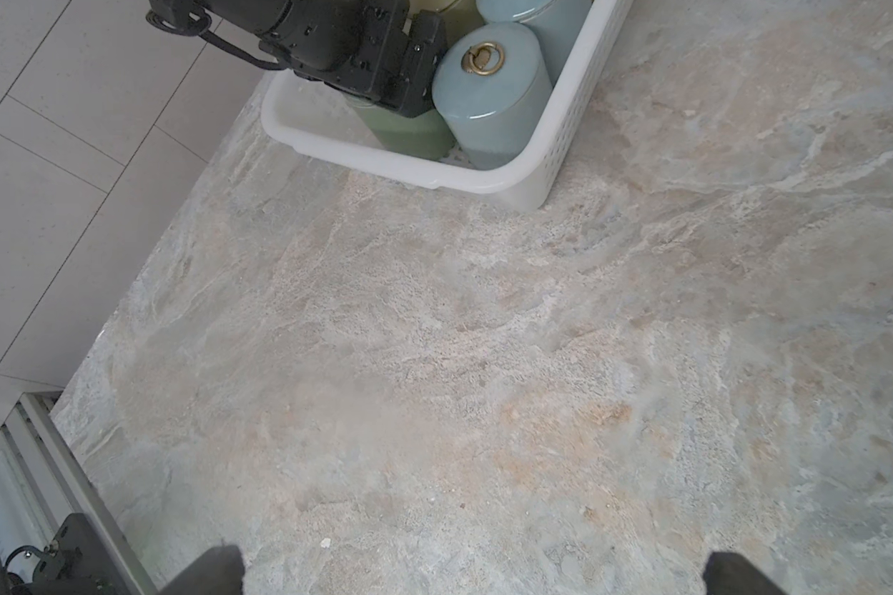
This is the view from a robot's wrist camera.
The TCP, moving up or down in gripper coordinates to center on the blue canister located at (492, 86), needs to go 5.8 centimeters up.
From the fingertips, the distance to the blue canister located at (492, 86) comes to 29.7 centimeters.
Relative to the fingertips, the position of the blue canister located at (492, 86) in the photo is higher.
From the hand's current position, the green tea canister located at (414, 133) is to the left.
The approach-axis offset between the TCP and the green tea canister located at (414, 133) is 35.3 centimeters.
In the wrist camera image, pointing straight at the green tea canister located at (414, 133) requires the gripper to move up.
